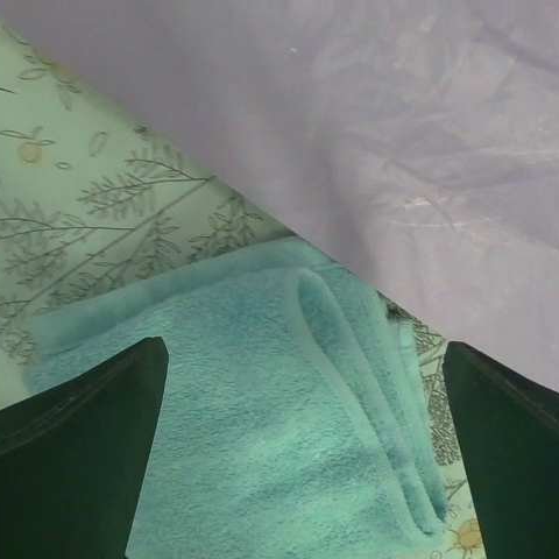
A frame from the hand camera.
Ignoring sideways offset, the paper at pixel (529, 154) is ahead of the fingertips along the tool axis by 9 cm.
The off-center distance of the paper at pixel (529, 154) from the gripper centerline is 9 cm to the right.
